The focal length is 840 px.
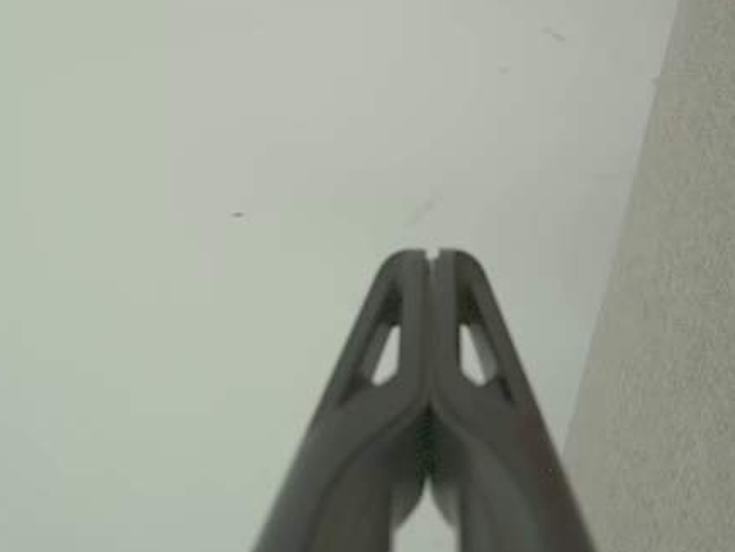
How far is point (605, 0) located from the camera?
49.9 cm

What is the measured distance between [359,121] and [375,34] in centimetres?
5.7

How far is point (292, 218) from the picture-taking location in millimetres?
570

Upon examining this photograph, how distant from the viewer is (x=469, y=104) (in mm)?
530

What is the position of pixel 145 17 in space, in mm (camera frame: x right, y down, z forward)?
(-139, -160, 519)

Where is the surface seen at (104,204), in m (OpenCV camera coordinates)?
(-0.173, -0.048, 0.568)

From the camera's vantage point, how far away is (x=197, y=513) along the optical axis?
0.668 m

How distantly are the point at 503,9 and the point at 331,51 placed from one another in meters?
0.111

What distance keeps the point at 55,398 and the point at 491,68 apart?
15.02 inches

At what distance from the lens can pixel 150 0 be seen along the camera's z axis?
515mm

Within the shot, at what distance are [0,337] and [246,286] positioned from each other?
17.2 cm

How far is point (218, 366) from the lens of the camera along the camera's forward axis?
0.617 m

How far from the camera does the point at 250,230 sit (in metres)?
0.573

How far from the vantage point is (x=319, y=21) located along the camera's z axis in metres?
0.511

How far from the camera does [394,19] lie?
50.8cm

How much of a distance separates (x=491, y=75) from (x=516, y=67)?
1.7 cm

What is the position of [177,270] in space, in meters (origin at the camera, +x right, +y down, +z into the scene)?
(-0.128, -0.005, 0.586)

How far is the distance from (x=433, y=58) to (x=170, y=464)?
0.352 meters
